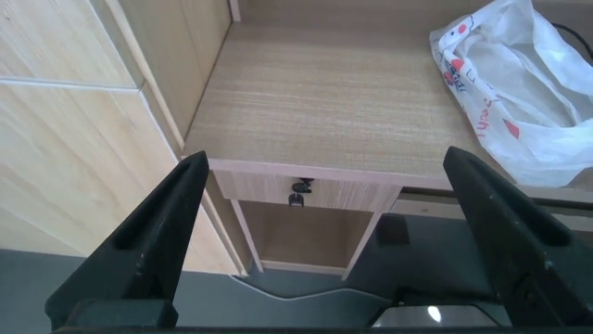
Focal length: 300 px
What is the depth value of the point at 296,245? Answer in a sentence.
The camera is 96.3 cm from the point at 296,245.
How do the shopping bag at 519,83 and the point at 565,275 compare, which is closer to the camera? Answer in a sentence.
Pretty sure it's the point at 565,275.
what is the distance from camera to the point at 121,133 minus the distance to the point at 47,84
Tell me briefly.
Approximately 5.9 cm.
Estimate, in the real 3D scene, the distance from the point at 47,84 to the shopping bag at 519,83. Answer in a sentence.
It comes to 66.5 cm.
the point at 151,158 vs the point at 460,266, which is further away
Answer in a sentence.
The point at 460,266 sits farther back.
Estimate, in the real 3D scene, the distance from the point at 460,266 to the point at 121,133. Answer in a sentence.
I get 110.8 cm.
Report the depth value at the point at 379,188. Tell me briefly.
Looks like 46.8 cm.
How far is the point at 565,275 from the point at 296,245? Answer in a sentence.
They're about 91.7 cm apart.
